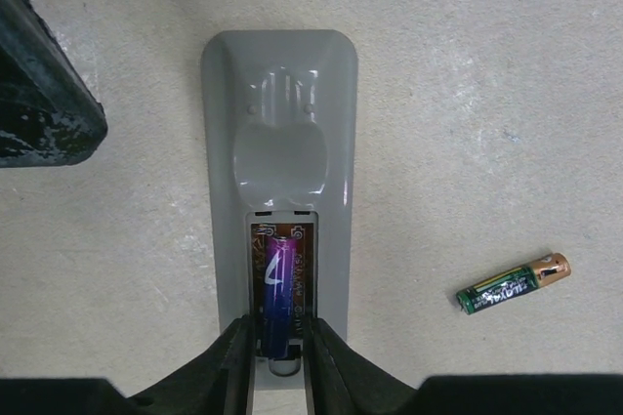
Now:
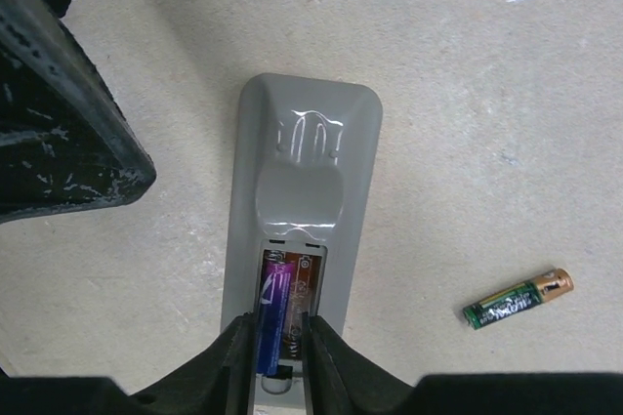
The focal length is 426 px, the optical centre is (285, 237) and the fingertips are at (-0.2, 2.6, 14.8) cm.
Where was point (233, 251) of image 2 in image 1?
[218, 227]
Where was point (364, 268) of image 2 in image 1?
[356, 247]
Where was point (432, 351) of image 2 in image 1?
[422, 336]
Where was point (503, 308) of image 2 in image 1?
[498, 292]
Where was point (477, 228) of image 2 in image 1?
[474, 208]
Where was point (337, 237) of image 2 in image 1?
[327, 210]
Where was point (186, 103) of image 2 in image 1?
[170, 62]
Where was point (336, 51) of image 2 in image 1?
[334, 10]
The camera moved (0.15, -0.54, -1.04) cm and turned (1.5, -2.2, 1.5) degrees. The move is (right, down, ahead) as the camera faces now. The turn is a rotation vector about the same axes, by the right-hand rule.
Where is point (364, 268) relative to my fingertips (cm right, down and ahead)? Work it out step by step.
In image 1: (356, 247)
Lens distortion: small
Corrected for the turn = (356, 247) rotated by (-1.5, 2.2, -1.5) degrees = (373, 256)
Disparity in y = 256 - 268 = -12 px
Pixels from centre = 256 - 237 = 19 px
Depth = (focal length * move down - pixels from centre * move ahead) / disparity = (426 * (-0.54) - 19 * (-1.04)) / (-12) = (-230.04 - (-19.76)) / (-12) = -210.28 / (-12) = 17.5 cm
Right of the camera = (x - centre x) * depth / focal length = (364 - 285) * 17.5 / 426 = 3.2 cm
Down from the camera = (y - centre y) * depth / focal length = (268 - 237) * 17.5 / 426 = 1.3 cm
From the fingertips = (right, down, depth) - fingertips = (3.2, 1.3, 17.5) - (-0.2, 2.6, 14.8) = (3.4, -1.3, 2.7) cm
Between the fingers? no
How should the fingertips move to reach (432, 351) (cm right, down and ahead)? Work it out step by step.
In image 1: (422, 336)
Lens distortion: small
Corrected for the turn = (422, 336) rotated by (-1.5, 2.2, -1.5) degrees = (444, 345)
Disparity in x = 444 - 432 = 12 px
Pixels from centre = 444 - 285 = 159 px
Depth = (focal length * move right - pixels from centre * move ahead) / disparity = (426 * 0.15 - 159 * (-1.04)) / 12 = (63.9 - (-165.36)) / 12 = 229.26 / 12 = 19.1 cm
Right of the camera = (x - centre x) * depth / focal length = (432 - 285) * 19.1 / 426 = 6.6 cm
Down from the camera = (y - centre y) * depth / focal length = (351 - 237) * 19.1 / 426 = 5.1 cm
From the fingertips = (right, down, depth) - fingertips = (6.6, 5.1, 19.1) - (-0.2, 2.6, 14.8) = (6.8, 2.5, 4.3) cm
Between the fingers? no
